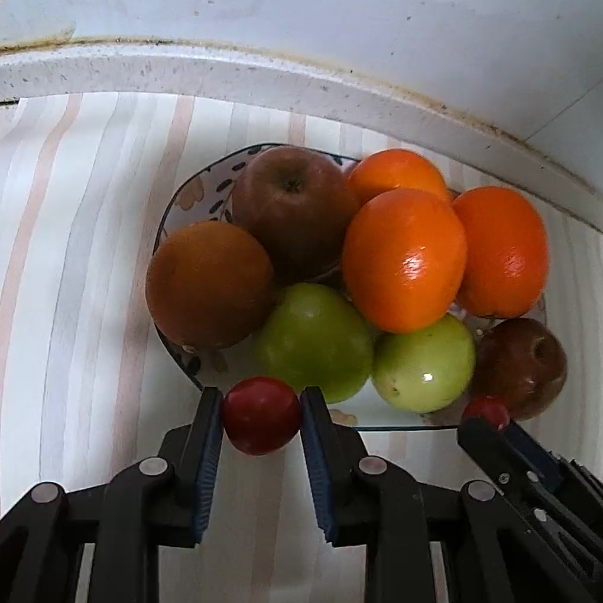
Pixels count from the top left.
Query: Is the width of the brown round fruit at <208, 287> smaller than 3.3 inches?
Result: yes
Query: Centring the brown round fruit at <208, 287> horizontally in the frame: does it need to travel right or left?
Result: right
